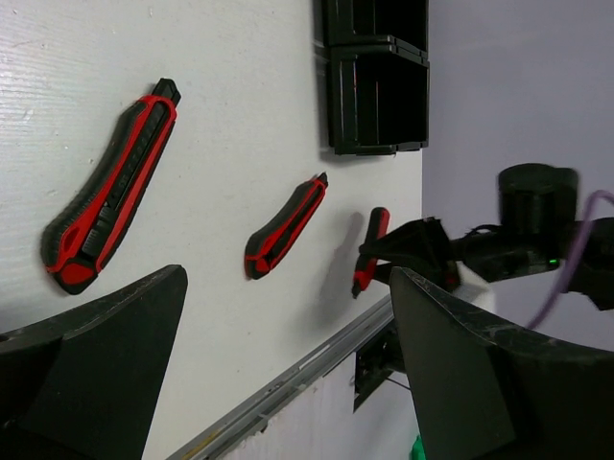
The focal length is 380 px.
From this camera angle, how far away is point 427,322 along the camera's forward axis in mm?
108

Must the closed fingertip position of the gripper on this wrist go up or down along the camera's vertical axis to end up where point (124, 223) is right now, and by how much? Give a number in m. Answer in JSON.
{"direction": "up", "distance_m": 0.023}

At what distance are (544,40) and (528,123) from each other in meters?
0.145

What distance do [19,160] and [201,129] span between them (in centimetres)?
13.7

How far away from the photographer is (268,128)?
1.256 feet

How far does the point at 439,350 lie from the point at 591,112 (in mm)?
780

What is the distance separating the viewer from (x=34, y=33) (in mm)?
214

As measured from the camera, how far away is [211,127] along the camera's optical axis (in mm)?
324

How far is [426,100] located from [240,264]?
36.8 centimetres

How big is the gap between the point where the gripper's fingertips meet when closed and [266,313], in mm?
264

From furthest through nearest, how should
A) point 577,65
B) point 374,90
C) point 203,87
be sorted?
point 577,65, point 374,90, point 203,87

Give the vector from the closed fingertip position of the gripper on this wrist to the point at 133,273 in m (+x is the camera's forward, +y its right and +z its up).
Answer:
(0.126, -0.116, -0.013)

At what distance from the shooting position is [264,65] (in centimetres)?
37.0

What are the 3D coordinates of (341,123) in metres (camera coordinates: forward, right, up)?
(0.441, 0.048, 0.130)

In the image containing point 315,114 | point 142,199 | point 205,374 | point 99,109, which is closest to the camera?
point 99,109

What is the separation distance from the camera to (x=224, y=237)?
346mm

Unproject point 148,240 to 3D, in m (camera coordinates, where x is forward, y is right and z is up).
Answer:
(0.283, -0.114, -0.005)

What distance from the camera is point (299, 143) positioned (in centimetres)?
42.8

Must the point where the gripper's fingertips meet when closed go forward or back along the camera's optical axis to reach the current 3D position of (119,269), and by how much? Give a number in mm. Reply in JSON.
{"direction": "forward", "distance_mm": 117}

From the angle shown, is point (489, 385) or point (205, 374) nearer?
point (489, 385)

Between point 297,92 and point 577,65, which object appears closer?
point 297,92

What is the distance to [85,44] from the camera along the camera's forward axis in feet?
0.776

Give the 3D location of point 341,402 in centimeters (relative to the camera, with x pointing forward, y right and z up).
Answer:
(54.8, 6.0, -24.6)

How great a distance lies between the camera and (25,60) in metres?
0.212

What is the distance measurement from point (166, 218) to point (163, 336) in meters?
0.182

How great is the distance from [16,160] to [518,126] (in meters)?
0.801

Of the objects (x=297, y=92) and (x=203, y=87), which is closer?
(x=203, y=87)
